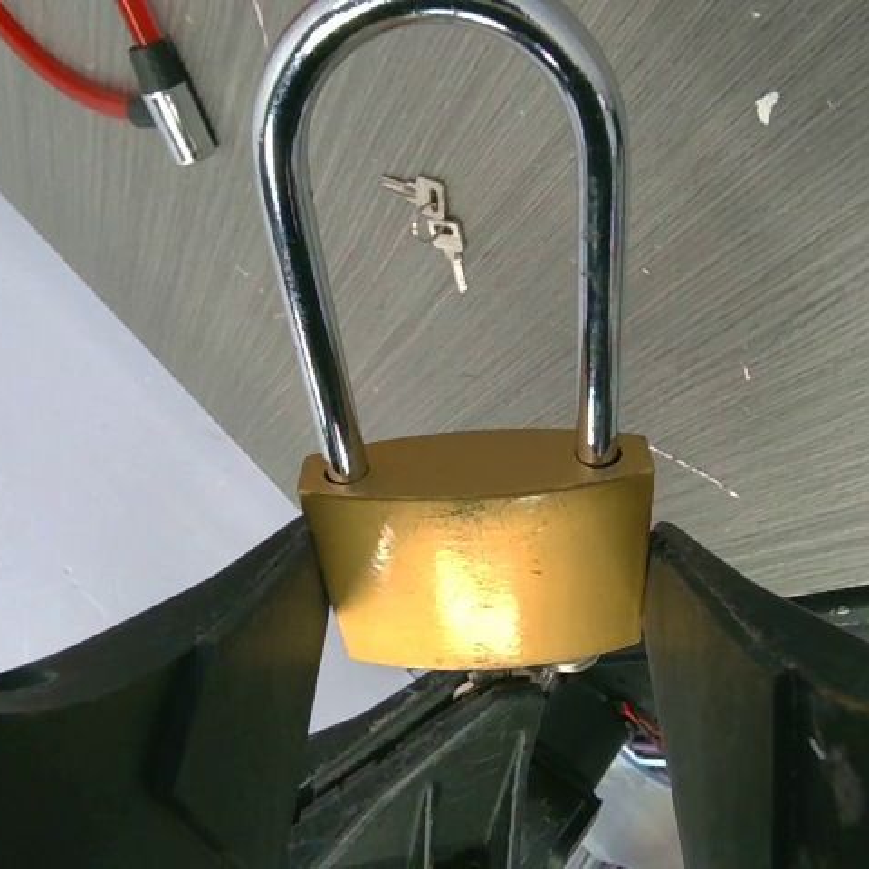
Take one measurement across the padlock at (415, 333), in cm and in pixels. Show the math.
Physical span ≈ 4.6 cm
Opposite edges: (296, 344), (619, 317)
Span in the image = √((619 - 296)² + (344 - 317)²) = 324 px
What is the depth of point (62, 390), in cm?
75.3
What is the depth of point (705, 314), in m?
0.31
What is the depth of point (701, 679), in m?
0.11
